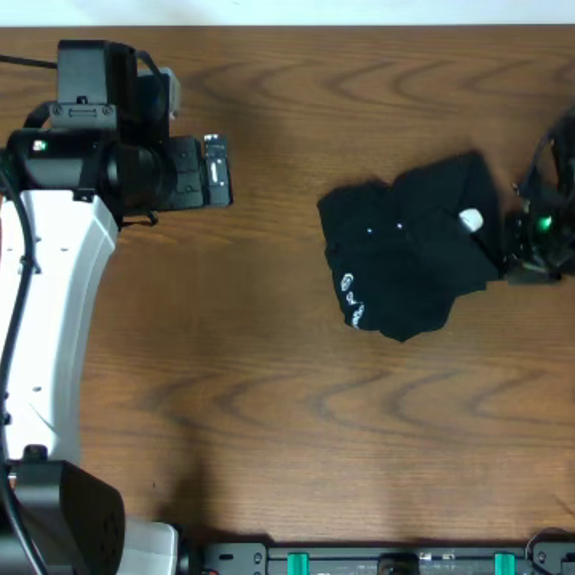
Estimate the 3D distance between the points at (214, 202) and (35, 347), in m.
0.287
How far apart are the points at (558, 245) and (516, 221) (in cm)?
6.1
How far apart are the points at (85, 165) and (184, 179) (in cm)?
18.3
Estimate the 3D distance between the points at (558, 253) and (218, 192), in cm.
38.3
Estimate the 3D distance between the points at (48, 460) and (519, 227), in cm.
59.3
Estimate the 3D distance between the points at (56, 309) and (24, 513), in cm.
12.1
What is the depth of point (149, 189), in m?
0.623
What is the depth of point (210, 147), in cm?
69.3
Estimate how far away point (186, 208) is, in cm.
67.5
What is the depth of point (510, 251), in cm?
82.8
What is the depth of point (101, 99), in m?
0.548
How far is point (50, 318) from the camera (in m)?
0.445
